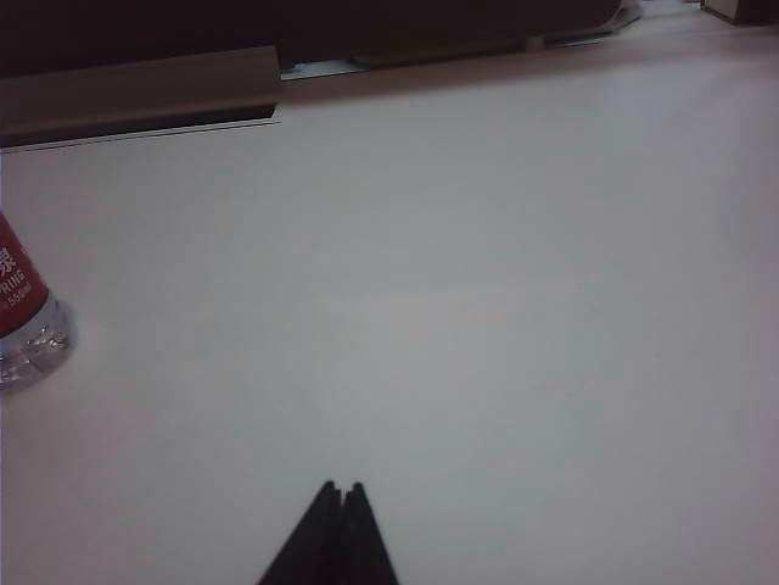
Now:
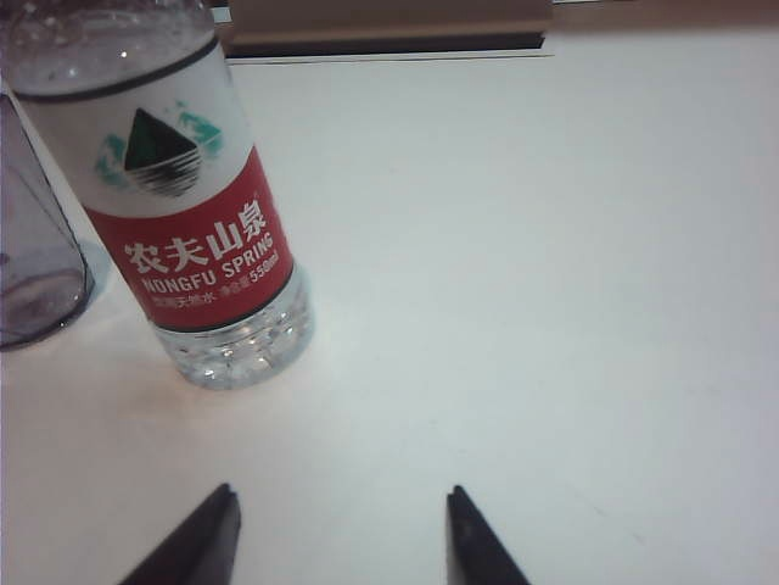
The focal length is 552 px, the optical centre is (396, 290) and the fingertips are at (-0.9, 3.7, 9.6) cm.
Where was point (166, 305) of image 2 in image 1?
out of view
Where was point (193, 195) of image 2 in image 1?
out of view
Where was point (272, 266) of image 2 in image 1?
[26, 294]
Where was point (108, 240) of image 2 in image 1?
out of view
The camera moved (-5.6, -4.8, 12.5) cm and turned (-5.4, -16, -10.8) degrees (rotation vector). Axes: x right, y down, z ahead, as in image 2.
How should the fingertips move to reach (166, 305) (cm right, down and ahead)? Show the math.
In image 1: out of view, so can't triangulate
Depth ≈ 19.9 cm
Right of the camera = (x − centre x) × depth / focal length = (166 − 396) × 19.9 / 552 = -8.3 cm
Down from the camera = (y − centre y) × depth / focal length = (305 − 290) × 19.9 / 552 = 0.5 cm
From the fingertips = (right, down, depth) − fingertips = (-8.3, 0.5, 19.9) − (-0.9, 3.7, 9.6) = (-7.4, -3.2, 10.3) cm
Between the fingers? no
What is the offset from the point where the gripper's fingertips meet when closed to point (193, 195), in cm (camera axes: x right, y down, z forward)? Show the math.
In image 1: out of view, so can't triangulate
Depth ≈ 17.7 cm
Right of the camera = (x − centre x) × depth / focal length = (193 − 396) × 17.7 / 552 = -6.5 cm
Down from the camera = (y − centre y) × depth / focal length = (195 − 290) × 17.7 / 552 = -3.0 cm
From the fingertips = (right, down, depth) − fingertips = (-6.5, -3.0, 17.7) − (-0.9, 3.7, 9.6) = (-5.6, -6.7, 8.1) cm
Between the fingers? no
